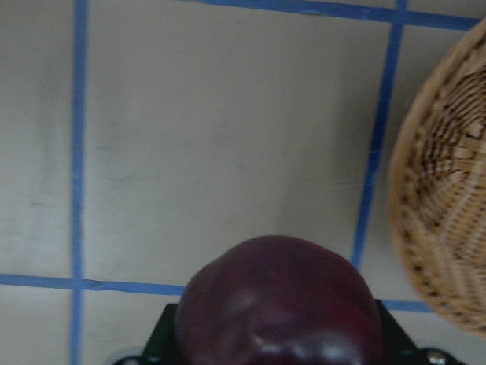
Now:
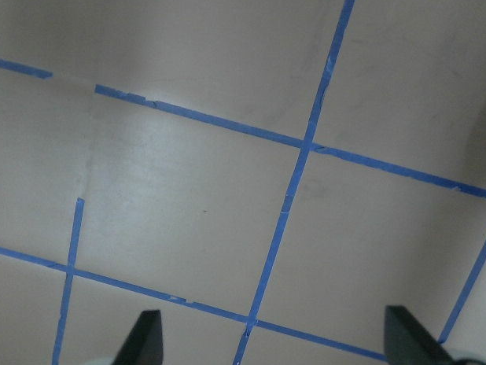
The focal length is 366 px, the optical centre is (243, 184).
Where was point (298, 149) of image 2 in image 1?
[71, 291]
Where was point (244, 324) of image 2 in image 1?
out of view
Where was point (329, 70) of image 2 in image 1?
[79, 189]
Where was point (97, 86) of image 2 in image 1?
out of view
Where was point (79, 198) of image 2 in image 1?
out of view
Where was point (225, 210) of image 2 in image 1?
out of view
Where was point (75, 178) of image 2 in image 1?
out of view
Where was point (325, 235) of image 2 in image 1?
out of view
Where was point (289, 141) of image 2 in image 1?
[57, 283]
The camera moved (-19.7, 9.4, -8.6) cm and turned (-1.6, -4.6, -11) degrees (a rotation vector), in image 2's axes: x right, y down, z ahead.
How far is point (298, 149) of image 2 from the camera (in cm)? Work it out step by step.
Match in image 1: (71, 291)
Lens distortion: small
Corrected for the turn = (71, 291) rotated by (1.6, 4.6, 11) degrees = (91, 246)
Disparity in x = 91 − 298 = -207 px
Pixels from centre = 91 − 243 = -152 px
Depth = (focal length × move right − pixels from centre × move ahead) / disparity = (366 × (-19.7) − (-152) × (-8.6)) / (-207) = (-7210.2 − 1307.2) / (-207) = -8517.4 / (-207) = 41.1 cm
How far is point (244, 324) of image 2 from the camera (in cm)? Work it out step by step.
Match in image 1: out of view, so can't triangulate
Depth ≈ 47.3 cm
